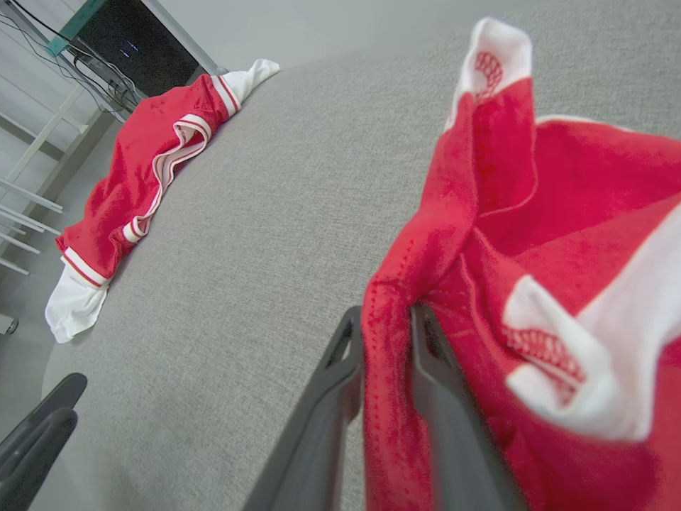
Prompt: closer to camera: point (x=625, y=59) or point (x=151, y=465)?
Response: point (x=625, y=59)

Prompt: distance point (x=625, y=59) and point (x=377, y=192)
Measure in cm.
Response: 15.2

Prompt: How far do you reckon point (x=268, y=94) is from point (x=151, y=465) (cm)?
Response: 35.8

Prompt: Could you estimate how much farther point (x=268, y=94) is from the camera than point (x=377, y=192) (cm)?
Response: 19.4

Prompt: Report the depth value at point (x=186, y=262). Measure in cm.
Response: 29.7

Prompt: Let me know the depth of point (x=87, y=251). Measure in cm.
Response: 37.2

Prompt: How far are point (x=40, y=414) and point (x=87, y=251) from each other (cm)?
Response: 23.7

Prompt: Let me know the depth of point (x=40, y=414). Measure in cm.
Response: 17.6

